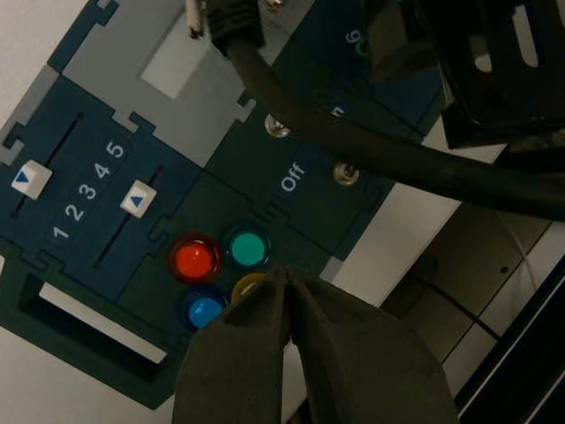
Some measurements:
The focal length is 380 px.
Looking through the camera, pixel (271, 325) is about 9.0 centimeters away.
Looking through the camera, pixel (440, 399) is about 7.1 centimeters away.
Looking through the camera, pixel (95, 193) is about 22.5 centimeters away.
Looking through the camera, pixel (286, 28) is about 23.9 centimeters away.
